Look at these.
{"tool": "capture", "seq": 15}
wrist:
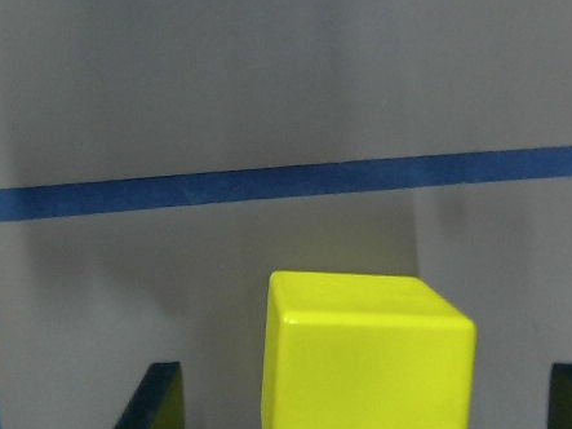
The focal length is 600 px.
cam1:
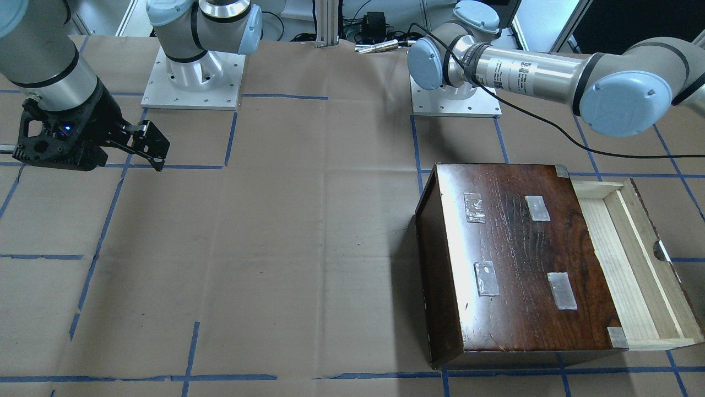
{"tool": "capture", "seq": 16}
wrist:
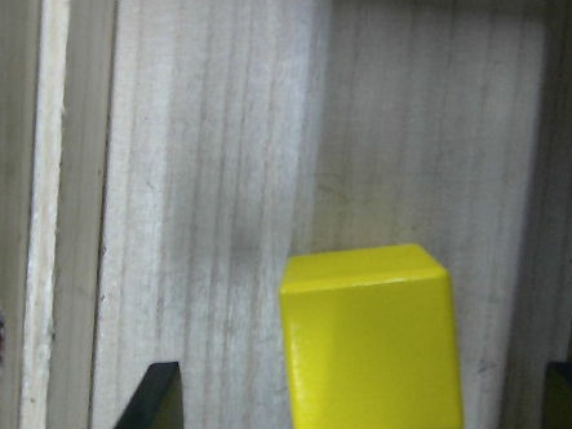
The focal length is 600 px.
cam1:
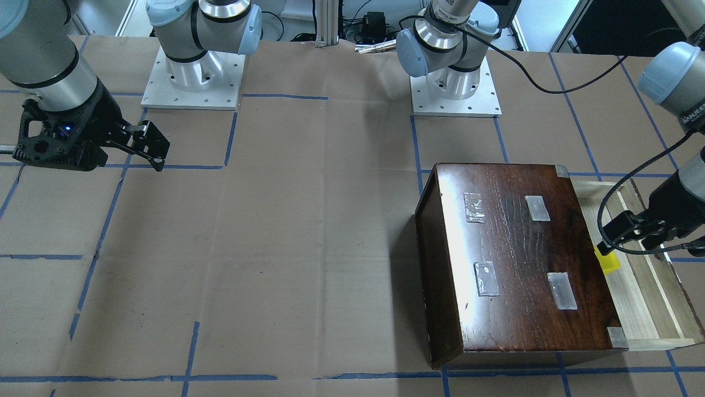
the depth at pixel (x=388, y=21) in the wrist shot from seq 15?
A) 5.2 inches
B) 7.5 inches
B
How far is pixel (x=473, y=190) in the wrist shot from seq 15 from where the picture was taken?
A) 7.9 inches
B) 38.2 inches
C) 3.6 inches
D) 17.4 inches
A
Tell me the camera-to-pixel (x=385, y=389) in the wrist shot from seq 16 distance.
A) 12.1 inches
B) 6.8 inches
B
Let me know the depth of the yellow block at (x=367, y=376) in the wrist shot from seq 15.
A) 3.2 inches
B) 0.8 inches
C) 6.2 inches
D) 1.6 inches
C
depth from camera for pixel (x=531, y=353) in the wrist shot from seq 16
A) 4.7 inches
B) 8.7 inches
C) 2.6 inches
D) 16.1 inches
B
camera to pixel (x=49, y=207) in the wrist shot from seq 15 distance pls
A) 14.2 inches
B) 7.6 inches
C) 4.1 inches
B
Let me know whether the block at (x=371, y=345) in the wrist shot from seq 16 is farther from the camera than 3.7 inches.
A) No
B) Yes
B
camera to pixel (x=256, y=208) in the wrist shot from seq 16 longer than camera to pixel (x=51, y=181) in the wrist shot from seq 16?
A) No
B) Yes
B
